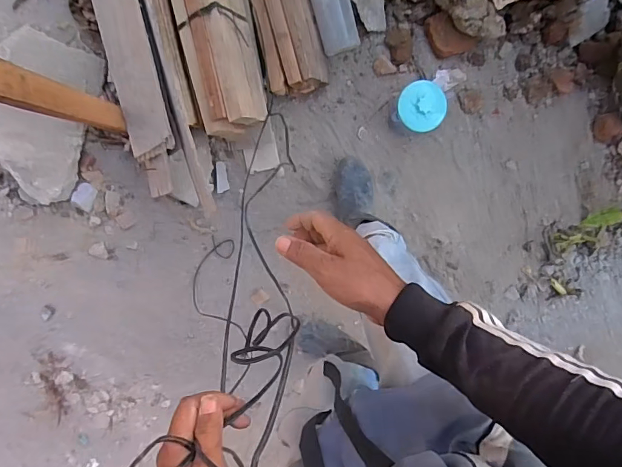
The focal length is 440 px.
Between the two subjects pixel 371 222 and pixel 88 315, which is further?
pixel 88 315

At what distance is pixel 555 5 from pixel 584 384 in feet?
3.793

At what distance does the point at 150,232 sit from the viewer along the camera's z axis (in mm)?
1240

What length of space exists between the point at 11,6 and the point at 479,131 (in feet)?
4.150

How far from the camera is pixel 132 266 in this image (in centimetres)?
124.0

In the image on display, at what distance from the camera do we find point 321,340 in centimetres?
121.6

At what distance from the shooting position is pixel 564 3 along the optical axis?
1.128 m

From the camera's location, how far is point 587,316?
133.3 centimetres

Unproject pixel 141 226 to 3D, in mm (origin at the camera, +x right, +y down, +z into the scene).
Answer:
(-464, -18, 1237)

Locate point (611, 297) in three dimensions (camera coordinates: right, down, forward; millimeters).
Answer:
(925, 195, 1318)

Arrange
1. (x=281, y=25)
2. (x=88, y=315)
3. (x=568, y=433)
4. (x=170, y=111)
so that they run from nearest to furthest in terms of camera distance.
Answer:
(x=568, y=433)
(x=170, y=111)
(x=281, y=25)
(x=88, y=315)

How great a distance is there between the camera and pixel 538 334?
132.7cm

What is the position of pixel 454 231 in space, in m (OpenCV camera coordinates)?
(0.411, -0.006, 1.250)

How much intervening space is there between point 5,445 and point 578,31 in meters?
1.924

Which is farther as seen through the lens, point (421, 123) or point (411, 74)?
point (411, 74)

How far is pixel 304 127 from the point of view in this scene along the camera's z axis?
123.8cm

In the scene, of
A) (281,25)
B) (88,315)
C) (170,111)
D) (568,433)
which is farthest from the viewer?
(88,315)

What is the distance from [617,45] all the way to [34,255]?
1.673m

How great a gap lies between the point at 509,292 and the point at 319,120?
0.762 metres

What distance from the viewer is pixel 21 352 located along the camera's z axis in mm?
1224

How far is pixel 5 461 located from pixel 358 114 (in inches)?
53.48

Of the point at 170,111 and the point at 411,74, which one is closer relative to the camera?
the point at 170,111

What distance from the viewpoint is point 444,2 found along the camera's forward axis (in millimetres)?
1120
